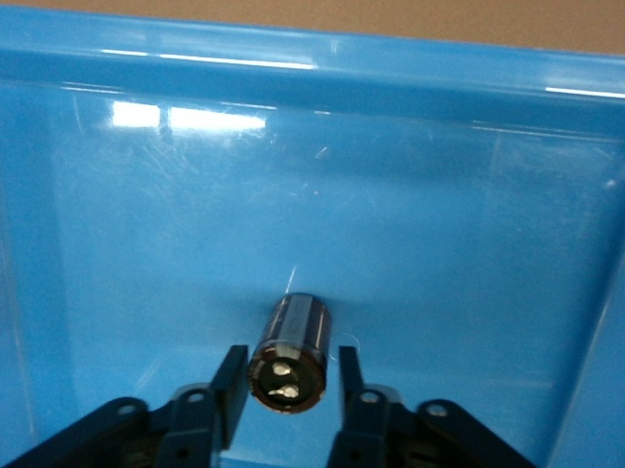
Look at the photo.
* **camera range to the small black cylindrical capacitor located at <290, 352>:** 5.2 inches
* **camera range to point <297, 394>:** 5.3 inches
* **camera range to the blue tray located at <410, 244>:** 6.6 inches
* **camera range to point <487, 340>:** 7.0 inches
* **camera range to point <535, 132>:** 5.9 inches
